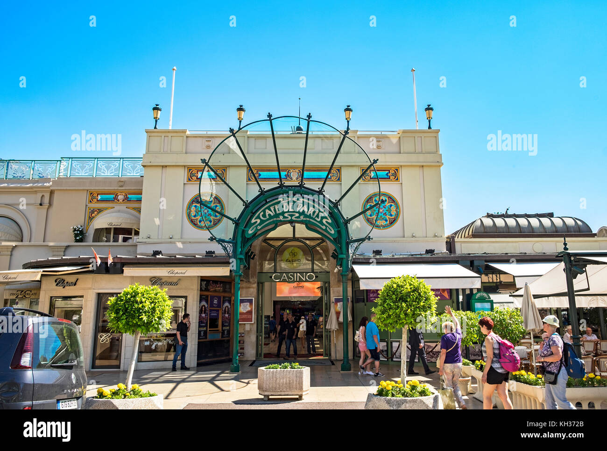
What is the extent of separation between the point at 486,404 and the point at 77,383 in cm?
587

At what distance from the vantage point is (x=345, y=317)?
11.7m

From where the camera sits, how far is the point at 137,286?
26.2ft

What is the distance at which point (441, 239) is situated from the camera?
16.6 meters

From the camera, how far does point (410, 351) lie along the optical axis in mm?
12117

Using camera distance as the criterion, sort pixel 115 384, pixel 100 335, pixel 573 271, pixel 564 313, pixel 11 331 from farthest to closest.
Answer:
pixel 564 313 → pixel 100 335 → pixel 115 384 → pixel 573 271 → pixel 11 331

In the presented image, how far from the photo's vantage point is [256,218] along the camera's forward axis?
1248 centimetres

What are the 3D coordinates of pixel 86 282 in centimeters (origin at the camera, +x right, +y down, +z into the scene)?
(-725, 190, 1338)

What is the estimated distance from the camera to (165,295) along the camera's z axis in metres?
8.23

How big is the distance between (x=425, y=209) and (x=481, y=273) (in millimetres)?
3784

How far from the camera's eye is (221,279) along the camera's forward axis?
1494 centimetres

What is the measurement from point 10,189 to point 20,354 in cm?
1744

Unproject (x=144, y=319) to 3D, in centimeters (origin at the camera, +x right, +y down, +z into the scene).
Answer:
(-301, 178, 763)

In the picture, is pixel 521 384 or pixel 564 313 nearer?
pixel 521 384

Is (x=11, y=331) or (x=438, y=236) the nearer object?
(x=11, y=331)

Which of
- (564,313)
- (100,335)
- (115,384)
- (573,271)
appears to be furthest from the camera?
(564,313)

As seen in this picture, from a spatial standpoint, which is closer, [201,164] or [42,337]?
[42,337]

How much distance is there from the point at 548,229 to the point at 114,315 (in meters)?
20.1

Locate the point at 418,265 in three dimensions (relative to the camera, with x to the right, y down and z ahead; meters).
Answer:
(4.04, 1.39, 14.08)

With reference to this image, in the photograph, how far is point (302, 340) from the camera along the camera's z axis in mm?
18688

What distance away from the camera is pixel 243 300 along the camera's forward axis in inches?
581

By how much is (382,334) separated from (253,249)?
18.6ft

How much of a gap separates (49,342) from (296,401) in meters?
4.74
